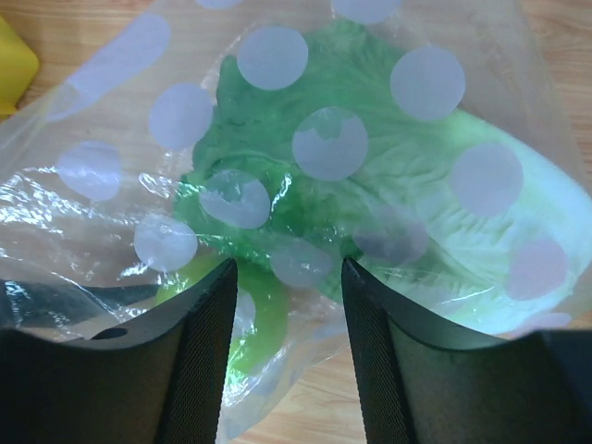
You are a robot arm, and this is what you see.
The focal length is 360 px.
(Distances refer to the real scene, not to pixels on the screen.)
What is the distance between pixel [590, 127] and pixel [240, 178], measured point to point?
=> Estimated: 7.1 inches.
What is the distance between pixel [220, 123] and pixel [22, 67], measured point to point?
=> Estimated: 6.8 inches.
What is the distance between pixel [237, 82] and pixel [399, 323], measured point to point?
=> Estimated: 4.3 inches.
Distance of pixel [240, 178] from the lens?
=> Maybe 5.6 inches.
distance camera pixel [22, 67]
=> The depth is 8.9 inches.
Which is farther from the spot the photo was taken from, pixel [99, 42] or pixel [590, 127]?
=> Pixel [99, 42], by depth.
